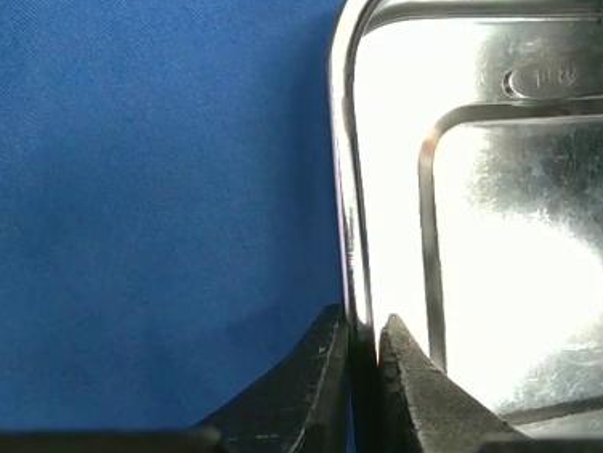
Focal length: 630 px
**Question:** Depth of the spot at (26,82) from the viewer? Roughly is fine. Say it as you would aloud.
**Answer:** Fifteen centimetres

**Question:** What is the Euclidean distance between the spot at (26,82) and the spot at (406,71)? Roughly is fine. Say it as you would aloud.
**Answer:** Nine centimetres

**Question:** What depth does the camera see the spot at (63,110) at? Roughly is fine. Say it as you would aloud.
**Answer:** Fifteen centimetres

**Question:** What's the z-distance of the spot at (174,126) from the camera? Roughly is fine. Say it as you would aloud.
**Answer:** Sixteen centimetres

